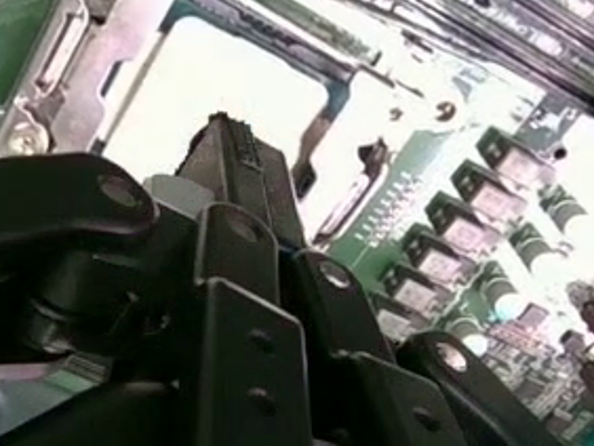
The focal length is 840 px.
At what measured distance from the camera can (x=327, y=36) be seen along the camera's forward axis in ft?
0.610

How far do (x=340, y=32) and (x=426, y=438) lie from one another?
112 mm

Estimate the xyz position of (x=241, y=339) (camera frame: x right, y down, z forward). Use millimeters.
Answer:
(-6, 13, 93)

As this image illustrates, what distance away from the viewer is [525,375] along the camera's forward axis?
9.84 inches

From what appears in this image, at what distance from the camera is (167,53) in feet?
0.583

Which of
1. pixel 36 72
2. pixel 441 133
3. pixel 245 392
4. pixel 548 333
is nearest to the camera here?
pixel 245 392

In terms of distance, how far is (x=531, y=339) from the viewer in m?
0.243

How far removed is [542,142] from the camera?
0.212 metres

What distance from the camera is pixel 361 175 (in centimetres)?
19.8

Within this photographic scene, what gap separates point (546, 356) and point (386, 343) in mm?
141

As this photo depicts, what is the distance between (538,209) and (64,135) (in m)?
0.120

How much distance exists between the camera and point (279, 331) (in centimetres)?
10.0

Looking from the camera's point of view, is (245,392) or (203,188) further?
(203,188)

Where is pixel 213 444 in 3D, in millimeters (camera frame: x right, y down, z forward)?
(-8, 20, 75)

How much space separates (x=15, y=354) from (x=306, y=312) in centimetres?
4.1

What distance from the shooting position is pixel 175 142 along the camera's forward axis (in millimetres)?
188

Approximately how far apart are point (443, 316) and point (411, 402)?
5.36 inches

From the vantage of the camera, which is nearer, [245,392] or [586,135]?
[245,392]

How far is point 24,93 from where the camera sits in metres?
0.180

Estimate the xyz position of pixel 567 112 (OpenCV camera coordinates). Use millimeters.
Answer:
(63, -26, 208)

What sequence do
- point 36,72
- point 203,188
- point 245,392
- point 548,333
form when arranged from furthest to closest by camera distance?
1. point 548,333
2. point 36,72
3. point 203,188
4. point 245,392
